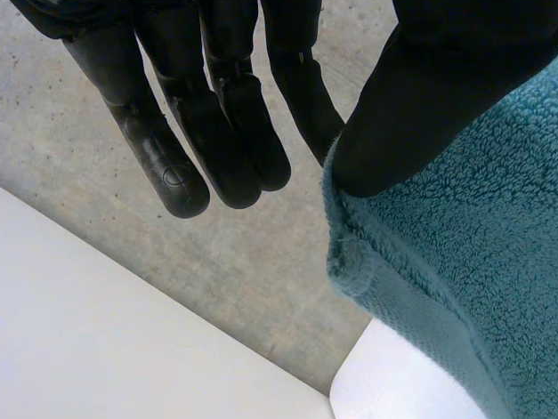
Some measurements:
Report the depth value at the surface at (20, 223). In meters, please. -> about 0.602 metres
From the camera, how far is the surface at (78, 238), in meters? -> about 0.674 metres
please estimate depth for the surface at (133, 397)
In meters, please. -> about 0.398 metres
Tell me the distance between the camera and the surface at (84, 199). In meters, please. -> about 0.680 metres
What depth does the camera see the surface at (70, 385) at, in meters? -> about 0.363 metres
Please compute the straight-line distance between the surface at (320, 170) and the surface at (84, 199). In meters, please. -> about 0.467 metres
